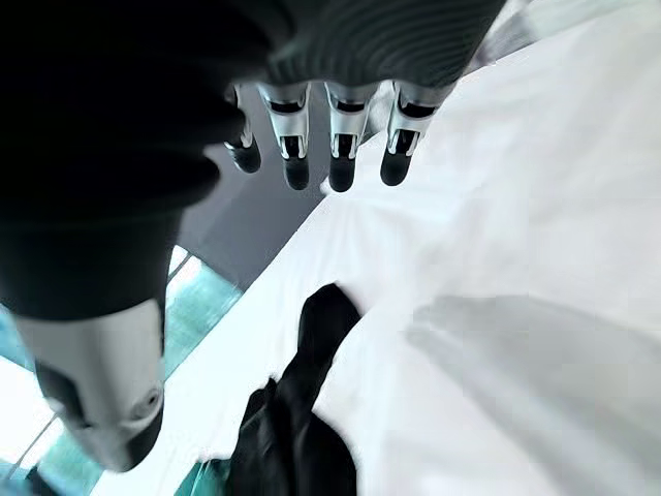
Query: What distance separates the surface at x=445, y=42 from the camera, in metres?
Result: 0.068
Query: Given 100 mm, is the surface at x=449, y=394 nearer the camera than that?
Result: nope
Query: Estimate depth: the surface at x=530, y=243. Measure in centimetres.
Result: 20.0
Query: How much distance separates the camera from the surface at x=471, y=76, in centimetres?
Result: 49.3
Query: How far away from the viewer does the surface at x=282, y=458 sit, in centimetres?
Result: 21.8
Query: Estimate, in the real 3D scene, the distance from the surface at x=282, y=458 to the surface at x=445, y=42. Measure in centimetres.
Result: 24.5
